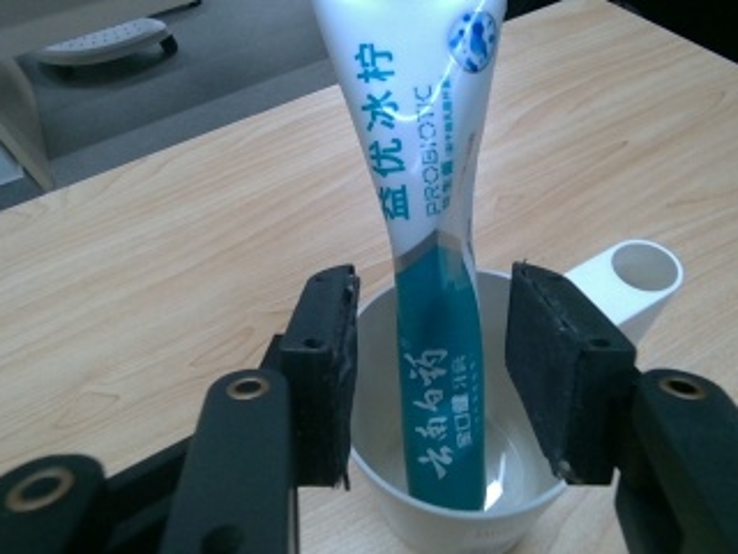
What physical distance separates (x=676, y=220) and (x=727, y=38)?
1.13 m

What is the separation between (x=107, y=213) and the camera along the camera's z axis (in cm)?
33.8

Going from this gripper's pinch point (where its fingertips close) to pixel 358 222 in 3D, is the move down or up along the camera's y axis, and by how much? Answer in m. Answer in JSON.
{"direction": "up", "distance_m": 0.041}

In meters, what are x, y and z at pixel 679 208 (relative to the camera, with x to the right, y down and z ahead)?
(0.184, -0.040, 0.291)

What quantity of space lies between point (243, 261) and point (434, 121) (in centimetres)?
23.4

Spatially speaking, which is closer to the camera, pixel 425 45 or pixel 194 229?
pixel 425 45

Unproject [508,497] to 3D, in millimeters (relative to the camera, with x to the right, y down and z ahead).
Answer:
(56, 89, 200)

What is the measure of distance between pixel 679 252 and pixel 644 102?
141 mm

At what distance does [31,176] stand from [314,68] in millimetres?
824

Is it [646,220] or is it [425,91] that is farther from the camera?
[646,220]

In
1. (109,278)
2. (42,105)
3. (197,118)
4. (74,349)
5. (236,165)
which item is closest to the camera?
(74,349)

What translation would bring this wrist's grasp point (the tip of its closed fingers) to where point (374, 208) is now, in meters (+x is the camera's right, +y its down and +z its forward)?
(-0.009, -0.050, 0.202)

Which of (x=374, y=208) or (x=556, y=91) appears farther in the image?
(x=556, y=91)

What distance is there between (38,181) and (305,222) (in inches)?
49.29

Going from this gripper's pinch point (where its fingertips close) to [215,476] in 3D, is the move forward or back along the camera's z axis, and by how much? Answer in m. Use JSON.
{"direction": "back", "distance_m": 0.059}

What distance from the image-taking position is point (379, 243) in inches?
11.75

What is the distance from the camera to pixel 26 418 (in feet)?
0.83

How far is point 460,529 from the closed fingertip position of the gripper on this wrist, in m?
0.06

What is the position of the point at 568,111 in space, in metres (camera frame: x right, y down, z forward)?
(0.143, -0.119, 0.356)

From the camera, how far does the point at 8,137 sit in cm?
118.7

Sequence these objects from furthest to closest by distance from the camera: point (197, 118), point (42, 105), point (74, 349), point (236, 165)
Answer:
point (42, 105)
point (197, 118)
point (236, 165)
point (74, 349)

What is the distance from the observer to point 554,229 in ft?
0.96

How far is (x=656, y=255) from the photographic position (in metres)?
0.15

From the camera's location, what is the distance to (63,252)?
0.32 m

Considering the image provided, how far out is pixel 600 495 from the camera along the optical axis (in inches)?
8.05

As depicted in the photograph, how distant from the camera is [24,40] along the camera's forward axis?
1.08m

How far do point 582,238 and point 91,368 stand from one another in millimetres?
279
